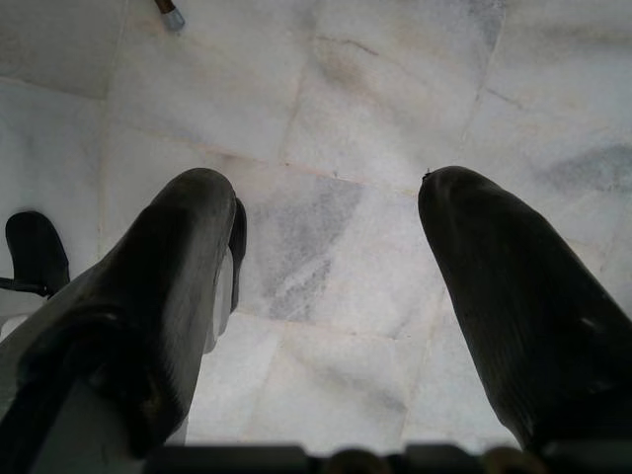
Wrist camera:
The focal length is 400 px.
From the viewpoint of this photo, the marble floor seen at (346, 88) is 622 millimetres away.
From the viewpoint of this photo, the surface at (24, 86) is 582 millimetres away.
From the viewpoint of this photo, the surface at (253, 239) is 642 millimetres away.
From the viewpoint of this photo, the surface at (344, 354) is 686 millimetres away.
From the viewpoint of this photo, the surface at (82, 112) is 590 millimetres away.
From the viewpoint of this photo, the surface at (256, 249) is 646 millimetres away.
